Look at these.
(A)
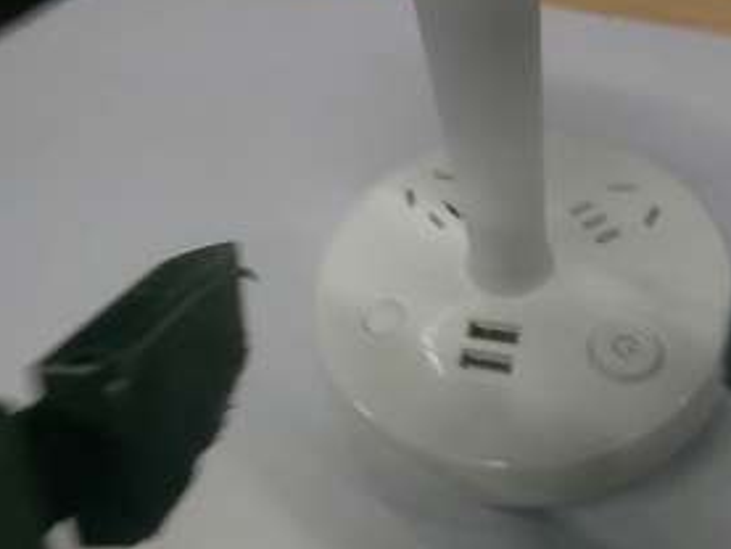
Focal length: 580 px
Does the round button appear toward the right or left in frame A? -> right
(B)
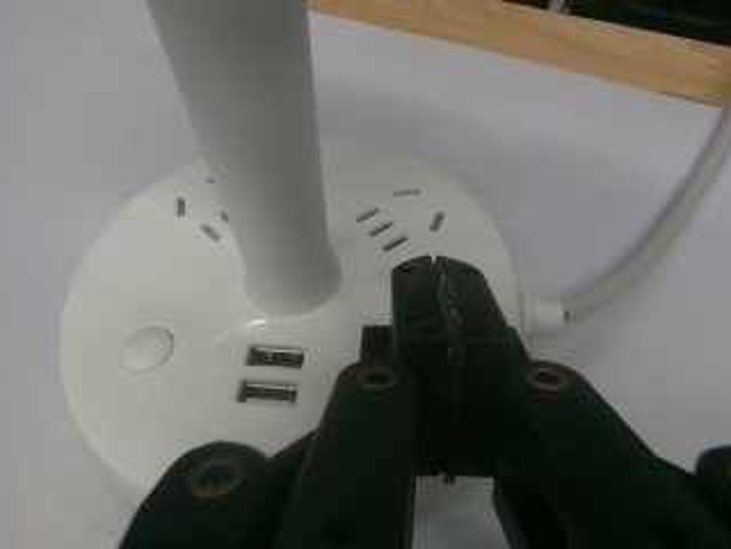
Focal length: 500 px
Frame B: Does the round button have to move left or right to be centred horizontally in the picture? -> right
